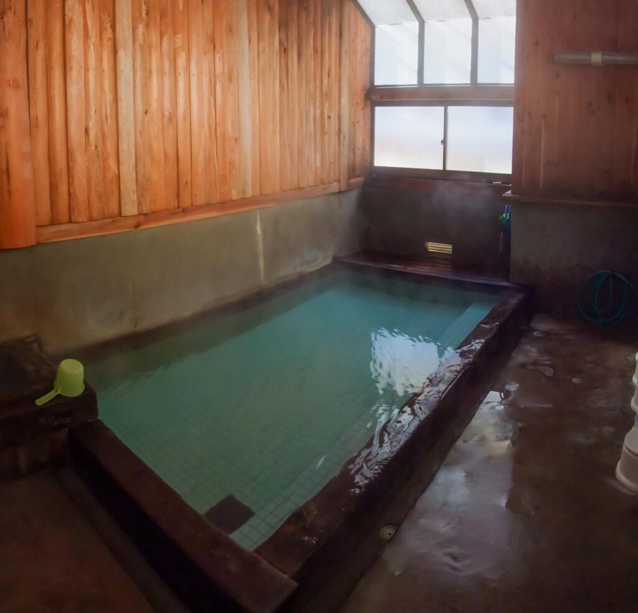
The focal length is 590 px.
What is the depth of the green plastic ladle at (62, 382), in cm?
297.5
